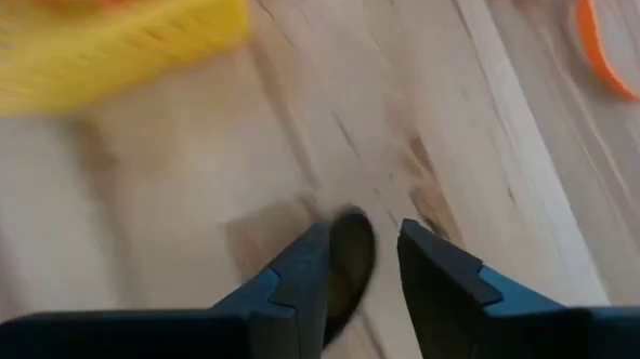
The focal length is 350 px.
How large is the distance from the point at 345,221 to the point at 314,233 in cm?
4.8

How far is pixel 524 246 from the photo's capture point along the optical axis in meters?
0.135

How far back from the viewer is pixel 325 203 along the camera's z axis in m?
0.140

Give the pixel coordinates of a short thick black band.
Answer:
(350, 264)

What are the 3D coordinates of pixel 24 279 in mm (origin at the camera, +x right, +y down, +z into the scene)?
(-122, 41, 150)

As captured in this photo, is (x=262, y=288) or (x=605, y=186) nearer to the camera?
(x=262, y=288)

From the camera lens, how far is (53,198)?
0.149 meters

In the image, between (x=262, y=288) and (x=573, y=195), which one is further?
(x=573, y=195)

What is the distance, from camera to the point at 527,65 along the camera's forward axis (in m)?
0.134

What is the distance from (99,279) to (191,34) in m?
0.107

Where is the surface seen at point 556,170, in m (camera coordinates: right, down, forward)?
(0.093, -0.004, 0.134)

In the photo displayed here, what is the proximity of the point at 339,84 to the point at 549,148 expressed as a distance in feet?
0.284

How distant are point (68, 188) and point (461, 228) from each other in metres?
0.160

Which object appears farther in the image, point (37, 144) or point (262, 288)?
point (37, 144)

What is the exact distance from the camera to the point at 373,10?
13.8 centimetres

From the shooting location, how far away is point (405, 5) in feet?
0.451

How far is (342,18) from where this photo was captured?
13.9cm

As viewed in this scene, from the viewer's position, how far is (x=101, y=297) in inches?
5.81
